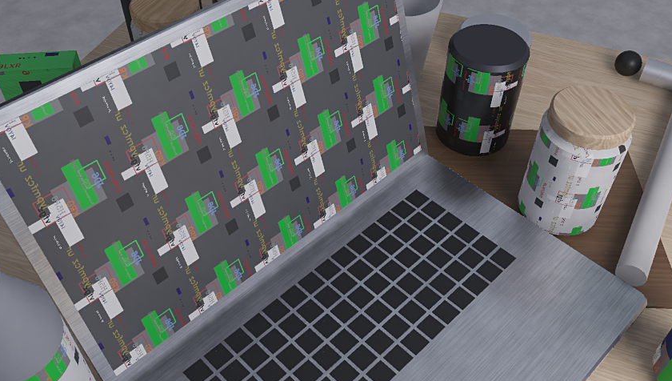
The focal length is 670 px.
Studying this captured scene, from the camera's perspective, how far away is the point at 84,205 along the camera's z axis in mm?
425

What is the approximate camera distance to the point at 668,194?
1.970 ft

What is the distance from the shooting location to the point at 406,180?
2.053ft

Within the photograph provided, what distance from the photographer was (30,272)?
1.865ft

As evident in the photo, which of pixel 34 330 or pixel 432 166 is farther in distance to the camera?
pixel 432 166

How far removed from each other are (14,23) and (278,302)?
2.023 m

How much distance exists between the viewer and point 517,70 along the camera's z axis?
592 millimetres

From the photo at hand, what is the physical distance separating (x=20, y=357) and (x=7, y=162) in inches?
4.36

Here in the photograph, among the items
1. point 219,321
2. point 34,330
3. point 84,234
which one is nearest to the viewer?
point 34,330

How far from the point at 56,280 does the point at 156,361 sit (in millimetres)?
108

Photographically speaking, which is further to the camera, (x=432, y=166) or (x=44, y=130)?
(x=432, y=166)

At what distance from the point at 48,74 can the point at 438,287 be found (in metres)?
0.414

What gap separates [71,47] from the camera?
2.082m

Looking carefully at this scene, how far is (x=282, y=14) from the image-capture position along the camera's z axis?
1.601ft

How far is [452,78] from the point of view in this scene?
24.21 inches

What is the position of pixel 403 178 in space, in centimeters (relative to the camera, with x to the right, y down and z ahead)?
(6.4, -1.1, 62.7)

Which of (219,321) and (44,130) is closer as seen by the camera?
(44,130)

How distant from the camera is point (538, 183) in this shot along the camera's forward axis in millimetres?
568

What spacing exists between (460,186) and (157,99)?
11.86 inches

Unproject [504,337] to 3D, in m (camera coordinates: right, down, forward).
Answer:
(0.130, 0.113, 0.512)

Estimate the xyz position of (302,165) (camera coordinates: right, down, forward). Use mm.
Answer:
(-27, -21, 543)

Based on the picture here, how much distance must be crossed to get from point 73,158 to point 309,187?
20.1 cm

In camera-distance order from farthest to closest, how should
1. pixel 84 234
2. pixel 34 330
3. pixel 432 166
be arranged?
pixel 432 166, pixel 84 234, pixel 34 330
